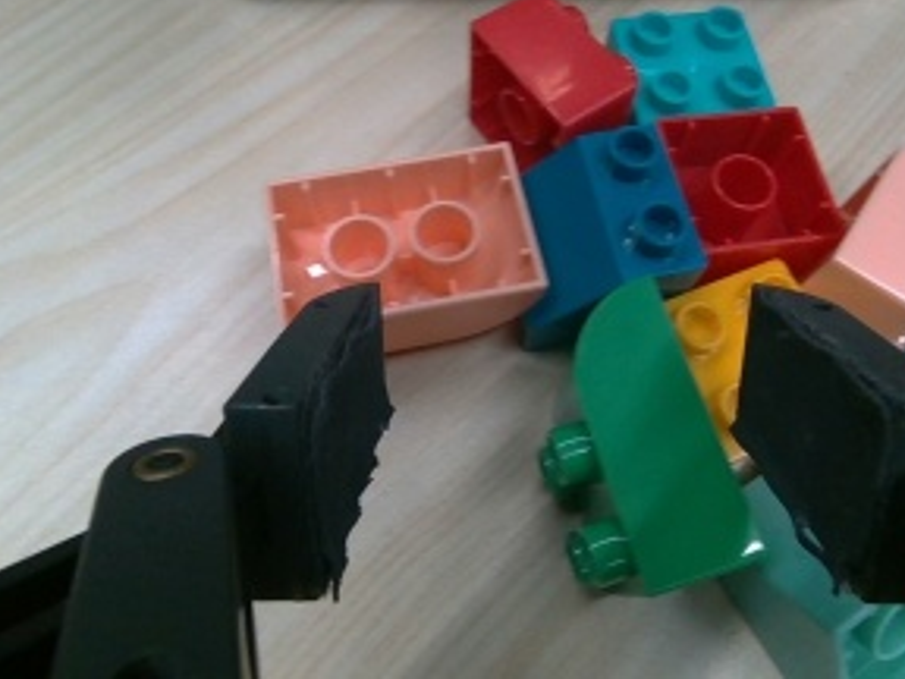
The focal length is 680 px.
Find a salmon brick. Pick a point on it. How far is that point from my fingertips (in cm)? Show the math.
Where the fingertips would meet: at (563, 347), depth ≈ 11.4 cm
Salmon brick: at (400, 240), depth ≈ 13.2 cm
Forward = object depth - fingertip depth = 13.2 - 11.4 = 1.8 cm
Right of the fingertips ≈ -3.0 cm
Down from the fingertips ≈ -1.9 cm
Straight-line distance = √(forward² + right² + down²) = √(1.8² + (-3.0)² + (-1.9)²) = 4.0 cm
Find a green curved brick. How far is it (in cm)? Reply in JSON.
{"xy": [648, 444], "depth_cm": 10.7}
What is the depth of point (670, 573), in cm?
10.0
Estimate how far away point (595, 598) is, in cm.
12.6
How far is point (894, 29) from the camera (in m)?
0.184
